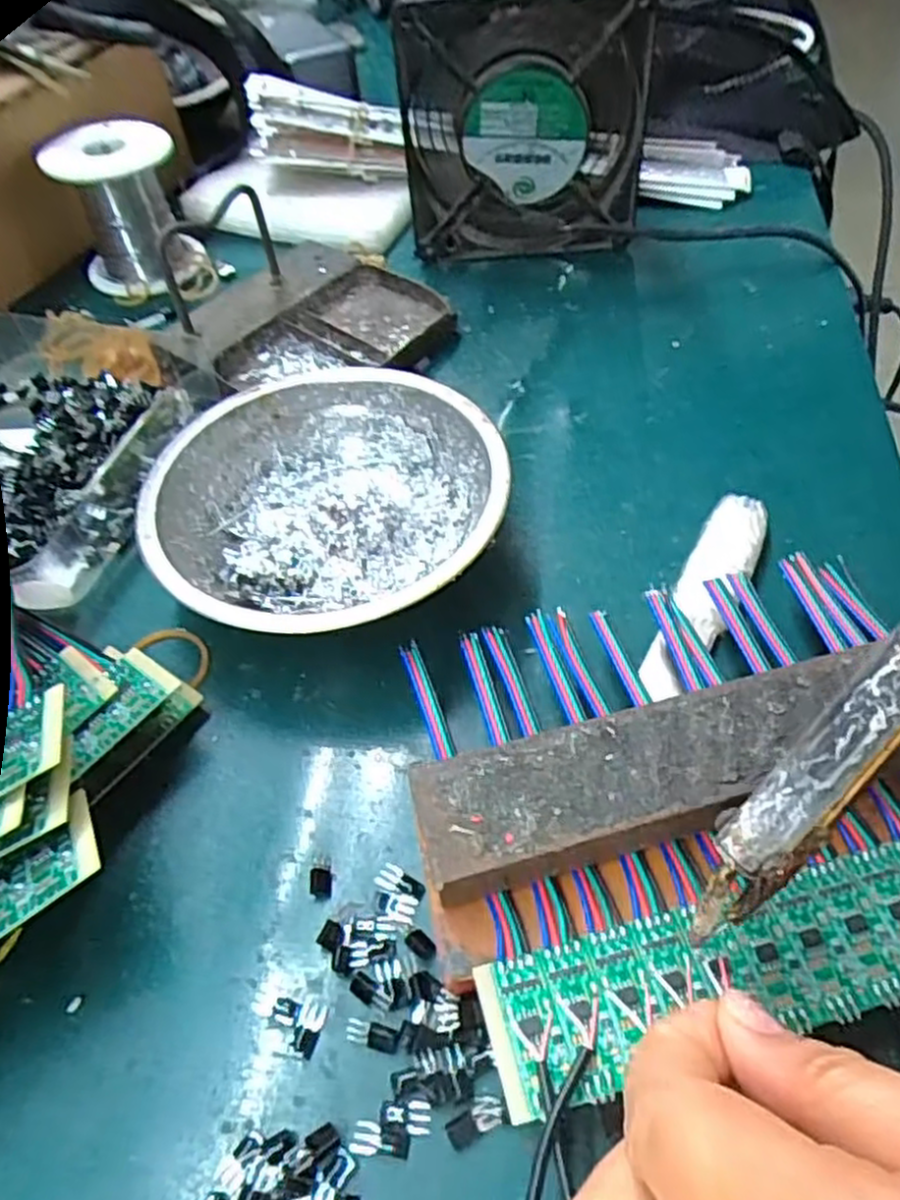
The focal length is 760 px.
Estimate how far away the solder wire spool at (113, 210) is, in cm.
43.0
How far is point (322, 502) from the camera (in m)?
0.26
